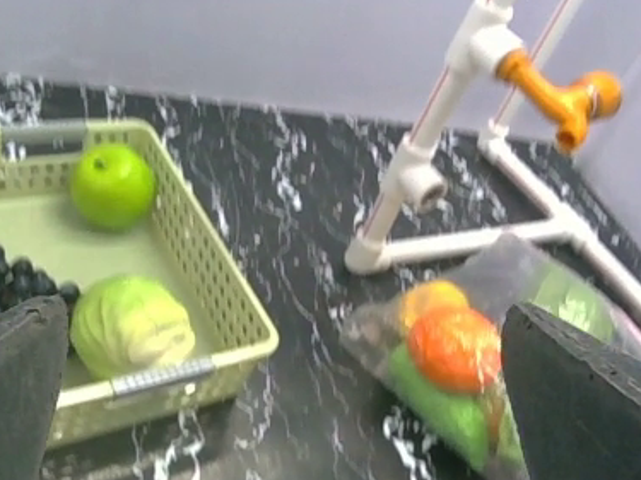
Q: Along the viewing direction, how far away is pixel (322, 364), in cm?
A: 70.1
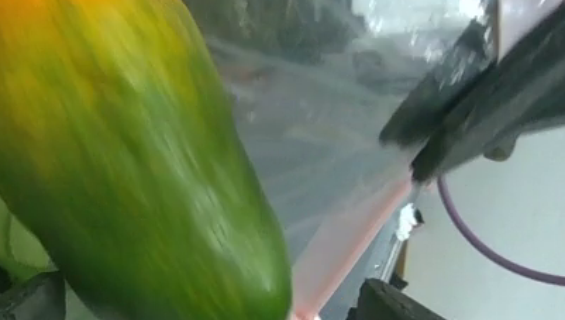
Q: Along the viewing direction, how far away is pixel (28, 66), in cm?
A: 10.4
